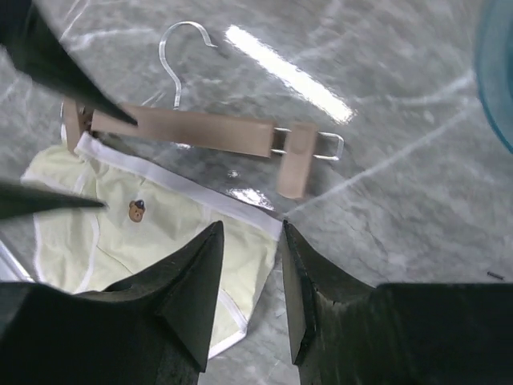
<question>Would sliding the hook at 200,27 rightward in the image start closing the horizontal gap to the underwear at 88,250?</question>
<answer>no</answer>
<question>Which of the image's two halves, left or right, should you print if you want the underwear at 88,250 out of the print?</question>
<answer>right</answer>
